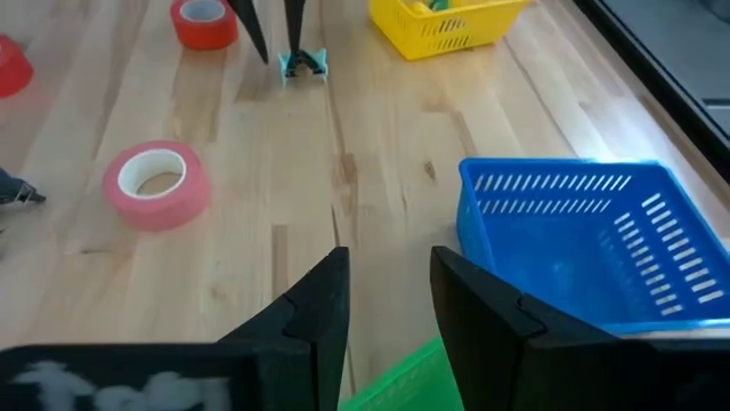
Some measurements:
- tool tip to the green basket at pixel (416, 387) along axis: 2.1 inches
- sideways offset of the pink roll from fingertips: 5.6 inches to the left
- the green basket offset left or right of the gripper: 0.7 inches to the right
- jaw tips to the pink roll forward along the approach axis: 4.9 inches
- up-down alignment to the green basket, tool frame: 4.0 inches down
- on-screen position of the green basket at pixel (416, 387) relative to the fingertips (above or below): below
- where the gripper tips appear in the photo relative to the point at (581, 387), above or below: above
